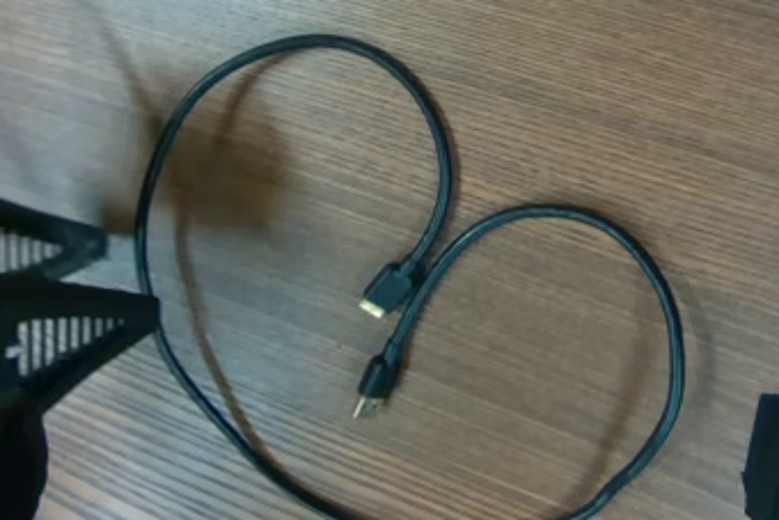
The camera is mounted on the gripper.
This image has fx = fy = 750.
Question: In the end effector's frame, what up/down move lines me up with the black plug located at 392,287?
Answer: 0.118 meters down

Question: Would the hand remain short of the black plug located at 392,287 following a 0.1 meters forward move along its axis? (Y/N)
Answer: Y

